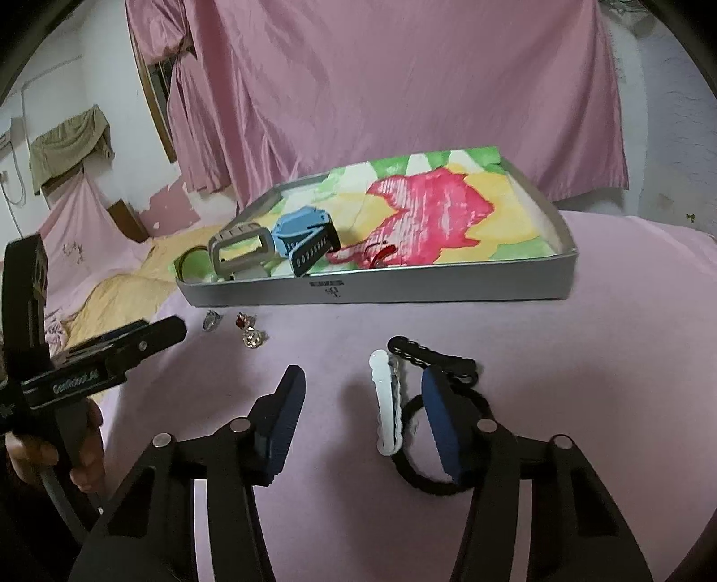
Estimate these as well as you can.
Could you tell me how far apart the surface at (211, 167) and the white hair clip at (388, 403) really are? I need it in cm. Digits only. 154.6
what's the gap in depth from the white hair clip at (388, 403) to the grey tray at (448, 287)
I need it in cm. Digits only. 3.4
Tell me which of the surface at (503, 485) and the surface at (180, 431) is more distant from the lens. surface at (180, 431)
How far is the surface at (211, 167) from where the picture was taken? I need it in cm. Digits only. 119.4
